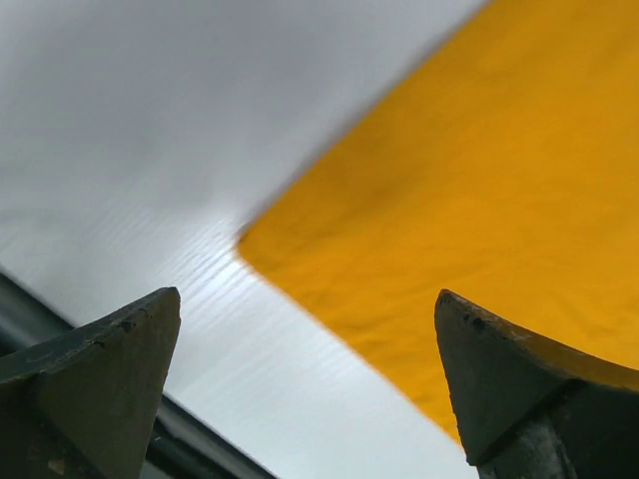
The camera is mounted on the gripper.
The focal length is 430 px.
Q1. Say which is more distant from the camera: the surface at column 284, row 405 or the surface at column 490, row 76. Reply in plain English.
A1. The surface at column 284, row 405, by depth.

Q2. Can you tell how far the surface at column 241, row 235 is from the camera? Reply in plain English.
A2. I'd estimate 0.203 meters.

Q3. distance from camera to the surface at column 602, row 40? Reply in plain English.
A3. I'd estimate 0.188 meters.

Q4. Tell me how far into the scene the surface at column 77, row 69 sits, measured from the camera. Reply in plain English.
A4. Estimated at 0.170 meters.

Q5. depth from camera for the surface at column 604, row 188
Reply in plain English.
A5. The surface at column 604, row 188 sits about 0.214 meters away.

Q6. How far apart are the surface at column 602, row 40 and the surface at column 247, row 238 in real space, point to point? Reply in plain English.
A6. That's roughly 0.180 meters.

Q7. Between the surface at column 241, row 235 and the surface at column 284, row 405, what's the distance? Reply in plain English.
A7. That's roughly 0.106 meters.

